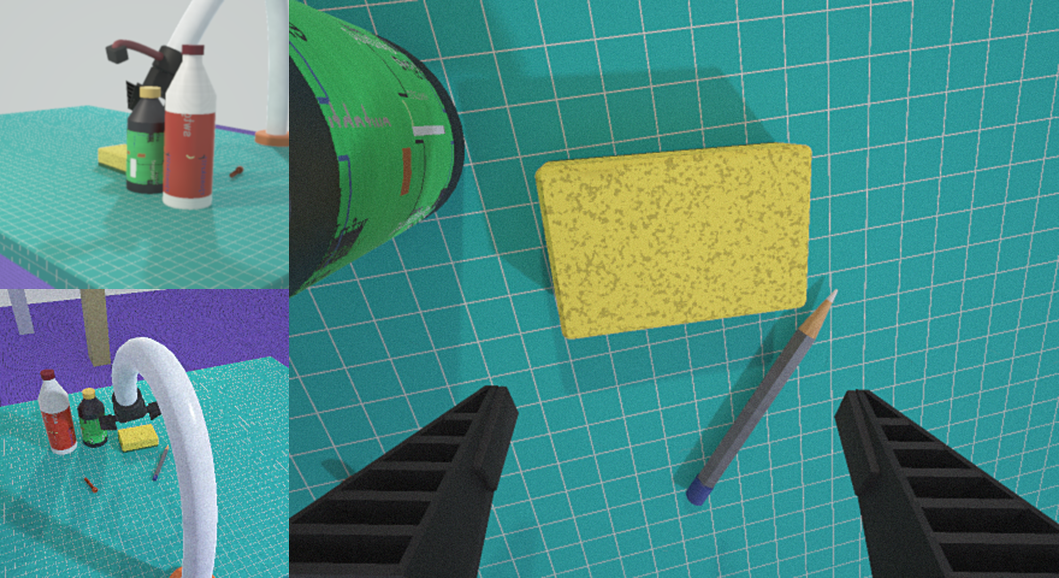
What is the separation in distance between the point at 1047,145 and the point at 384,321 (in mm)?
298

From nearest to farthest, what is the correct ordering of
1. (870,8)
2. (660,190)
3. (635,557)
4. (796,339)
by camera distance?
1. (660,190)
2. (870,8)
3. (796,339)
4. (635,557)

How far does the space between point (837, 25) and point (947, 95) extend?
0.06 m

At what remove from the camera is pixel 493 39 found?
6.14 inches

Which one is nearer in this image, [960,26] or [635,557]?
[960,26]

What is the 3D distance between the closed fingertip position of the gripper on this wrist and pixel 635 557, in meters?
0.18

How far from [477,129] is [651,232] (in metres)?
0.07

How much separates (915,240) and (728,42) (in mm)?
123

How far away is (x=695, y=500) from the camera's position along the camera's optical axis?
22.9 cm

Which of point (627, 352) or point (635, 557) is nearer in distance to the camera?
point (627, 352)

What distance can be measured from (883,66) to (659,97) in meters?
0.09

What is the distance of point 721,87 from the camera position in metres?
0.17

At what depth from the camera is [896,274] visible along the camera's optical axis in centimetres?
21.6

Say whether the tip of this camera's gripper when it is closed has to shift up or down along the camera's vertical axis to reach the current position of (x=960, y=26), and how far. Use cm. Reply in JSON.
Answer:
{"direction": "up", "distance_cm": 13.4}

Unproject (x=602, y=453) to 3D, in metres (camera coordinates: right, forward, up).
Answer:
(-0.035, 0.222, -0.080)

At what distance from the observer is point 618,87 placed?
168 mm

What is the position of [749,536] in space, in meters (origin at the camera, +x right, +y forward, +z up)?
(0.043, 0.259, -0.141)

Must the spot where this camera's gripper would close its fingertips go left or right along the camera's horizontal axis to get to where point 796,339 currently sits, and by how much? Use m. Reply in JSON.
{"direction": "right", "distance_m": 0.056}

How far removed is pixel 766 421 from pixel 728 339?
0.05 metres

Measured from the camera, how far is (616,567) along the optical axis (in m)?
0.25

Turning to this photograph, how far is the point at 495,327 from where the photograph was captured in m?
0.19

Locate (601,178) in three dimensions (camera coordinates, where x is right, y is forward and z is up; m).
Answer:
(-0.024, 0.147, 0.036)

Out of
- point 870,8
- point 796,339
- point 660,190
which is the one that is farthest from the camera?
point 796,339

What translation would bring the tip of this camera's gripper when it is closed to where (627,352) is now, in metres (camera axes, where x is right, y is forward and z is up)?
(-0.022, 0.090, 0.000)

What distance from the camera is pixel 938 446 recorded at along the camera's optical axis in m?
0.10

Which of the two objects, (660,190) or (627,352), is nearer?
(660,190)

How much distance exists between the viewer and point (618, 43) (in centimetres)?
16.3
